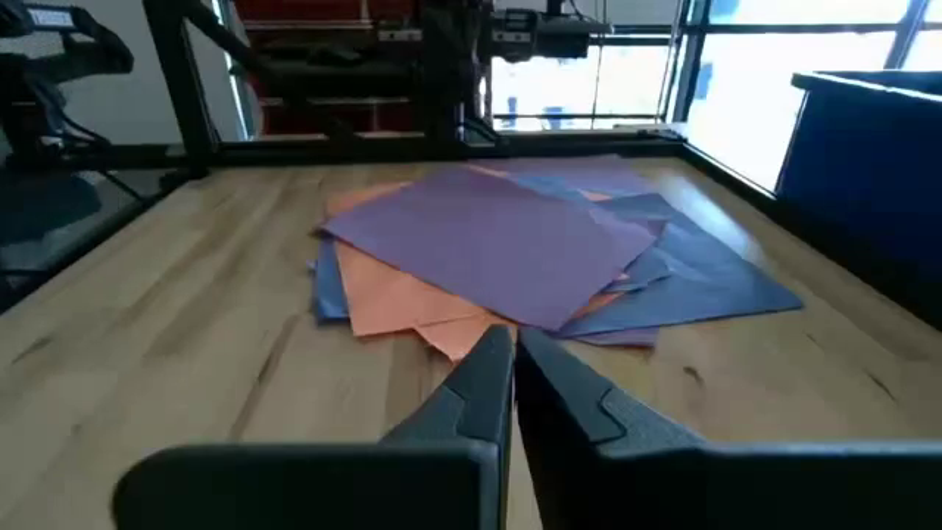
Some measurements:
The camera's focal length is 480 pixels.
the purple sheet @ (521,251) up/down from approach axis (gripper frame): 9.4 centimeters down
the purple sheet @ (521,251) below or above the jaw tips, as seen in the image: above
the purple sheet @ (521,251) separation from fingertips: 36.2 centimeters
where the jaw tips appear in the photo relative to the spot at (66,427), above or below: above
